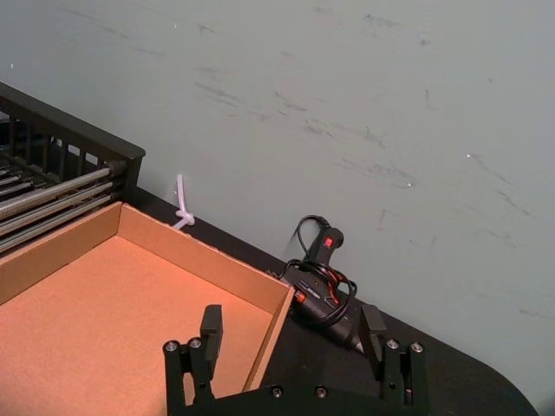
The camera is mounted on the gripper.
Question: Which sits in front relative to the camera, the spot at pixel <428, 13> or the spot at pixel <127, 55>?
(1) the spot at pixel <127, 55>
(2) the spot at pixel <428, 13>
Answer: 2

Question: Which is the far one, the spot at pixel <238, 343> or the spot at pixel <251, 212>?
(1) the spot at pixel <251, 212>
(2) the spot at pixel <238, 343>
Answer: 1

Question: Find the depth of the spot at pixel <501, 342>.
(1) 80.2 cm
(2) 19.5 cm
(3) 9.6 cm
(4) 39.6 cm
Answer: 4

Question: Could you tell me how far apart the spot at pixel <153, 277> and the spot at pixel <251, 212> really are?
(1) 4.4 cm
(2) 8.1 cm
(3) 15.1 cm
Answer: 3

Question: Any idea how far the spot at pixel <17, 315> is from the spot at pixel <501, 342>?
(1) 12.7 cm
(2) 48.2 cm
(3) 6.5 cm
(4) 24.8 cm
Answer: 2

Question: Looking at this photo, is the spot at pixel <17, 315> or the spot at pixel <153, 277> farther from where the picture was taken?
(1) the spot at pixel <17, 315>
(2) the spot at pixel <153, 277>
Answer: 2

